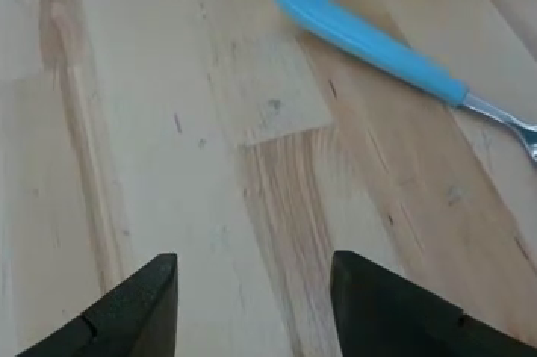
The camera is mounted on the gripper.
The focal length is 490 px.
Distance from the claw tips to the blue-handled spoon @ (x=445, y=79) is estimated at 13 centimeters.
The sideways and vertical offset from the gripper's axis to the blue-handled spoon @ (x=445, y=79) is 8 centimeters right and 3 centimeters up.
